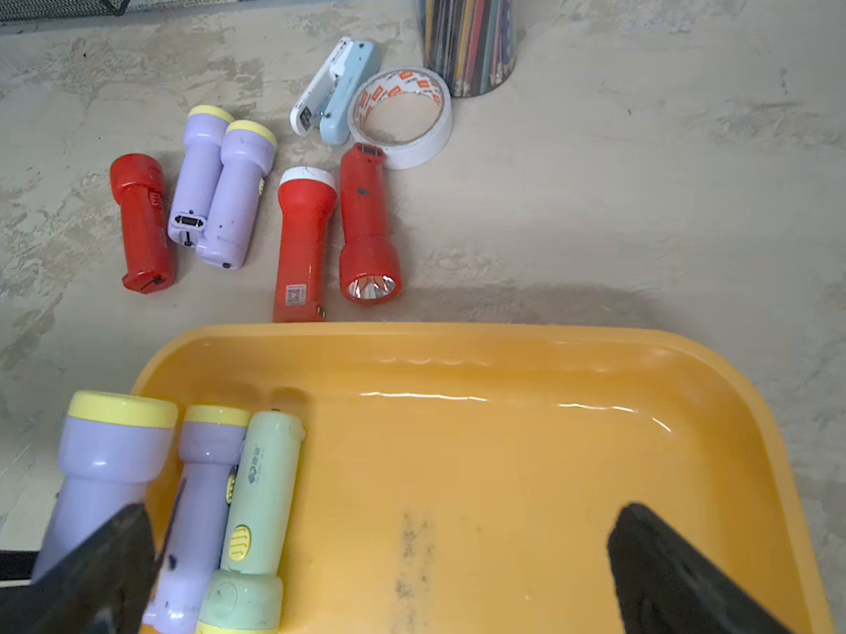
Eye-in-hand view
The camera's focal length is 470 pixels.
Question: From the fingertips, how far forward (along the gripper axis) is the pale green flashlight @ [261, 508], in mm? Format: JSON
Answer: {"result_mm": 134}

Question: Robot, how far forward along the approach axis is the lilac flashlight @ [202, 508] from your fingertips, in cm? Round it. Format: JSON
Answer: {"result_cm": 14}

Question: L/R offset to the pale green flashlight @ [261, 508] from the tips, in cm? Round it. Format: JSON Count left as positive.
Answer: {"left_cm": 8}

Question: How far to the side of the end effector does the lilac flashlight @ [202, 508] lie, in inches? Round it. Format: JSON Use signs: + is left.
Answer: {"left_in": 5}

